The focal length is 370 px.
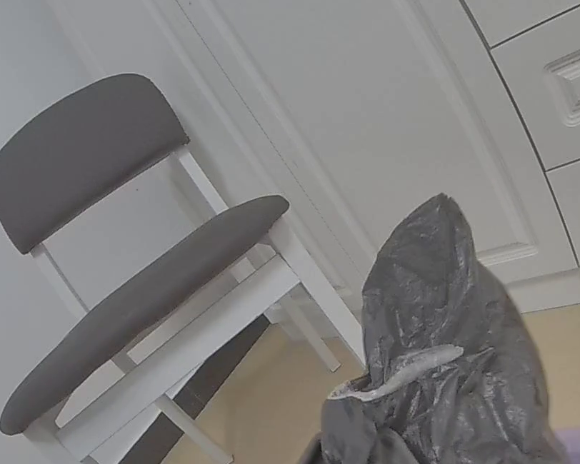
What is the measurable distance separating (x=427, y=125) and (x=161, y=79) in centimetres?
56.0

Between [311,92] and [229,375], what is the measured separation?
2.962 feet

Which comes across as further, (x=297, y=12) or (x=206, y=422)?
(x=206, y=422)

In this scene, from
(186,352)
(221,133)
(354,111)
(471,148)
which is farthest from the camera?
(221,133)

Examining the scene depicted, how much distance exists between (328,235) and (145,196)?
2.023 ft

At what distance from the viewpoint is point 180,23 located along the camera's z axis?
638 mm

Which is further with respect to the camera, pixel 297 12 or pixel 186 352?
pixel 297 12

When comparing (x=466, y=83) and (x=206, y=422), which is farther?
(x=206, y=422)

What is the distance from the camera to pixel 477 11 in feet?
1.230

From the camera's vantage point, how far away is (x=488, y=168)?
0.478 m

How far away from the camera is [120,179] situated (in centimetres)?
67.6

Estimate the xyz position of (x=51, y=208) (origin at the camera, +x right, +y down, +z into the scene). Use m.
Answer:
(-0.437, -0.044, 0.628)

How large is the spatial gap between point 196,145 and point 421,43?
52.4 cm

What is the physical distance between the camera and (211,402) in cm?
105.2

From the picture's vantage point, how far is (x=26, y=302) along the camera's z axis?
858 mm

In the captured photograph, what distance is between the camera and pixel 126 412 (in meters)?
0.345

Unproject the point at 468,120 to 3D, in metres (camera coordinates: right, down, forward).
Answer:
(0.241, -0.155, 0.458)

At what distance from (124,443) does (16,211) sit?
663 mm

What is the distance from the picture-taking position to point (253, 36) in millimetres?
571

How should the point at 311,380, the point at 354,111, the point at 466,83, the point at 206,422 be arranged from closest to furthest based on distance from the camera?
the point at 466,83 < the point at 354,111 < the point at 311,380 < the point at 206,422

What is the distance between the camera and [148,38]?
69.9 cm

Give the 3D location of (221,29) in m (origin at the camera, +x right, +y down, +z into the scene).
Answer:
(-0.127, -0.348, 0.599)

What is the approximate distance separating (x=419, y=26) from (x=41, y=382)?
591 millimetres
